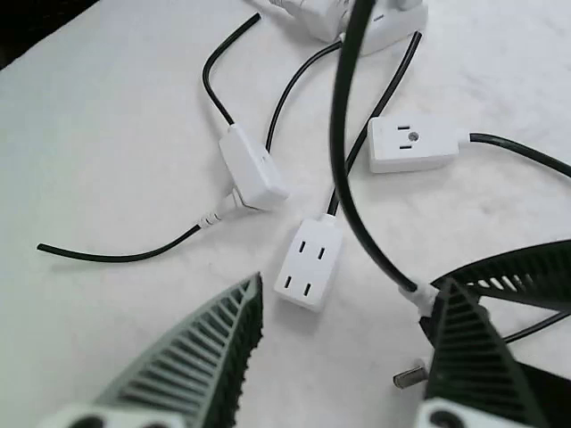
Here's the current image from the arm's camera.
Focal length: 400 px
Input: Is the spot at x=401, y=37 or is the spot at x=453, y=154 the farther one from the camera?
Output: spot at x=401, y=37
Input: What distance separates the spot at x=329, y=256 from the camera, in cm? No need to be exact. Leave out the unit.
Output: 24
Input: does the spot at x=173, y=20 sit closer to the lens than the spot at x=492, y=329 does
Output: no
Input: camera to the spot at x=226, y=308 distance pls
Report lengths in cm. No need to be exact. Leave out the unit.
Output: 11
Input: Estimate the distance between the camera and the spot at x=133, y=377. Report lengths in cm. No need to be exact. Leave out the unit.
Output: 9
Input: Judging from the image, how far is the spot at x=453, y=154 from the spot at x=133, y=377, in cm? No need to be exact. Leave out the unit.
Output: 20
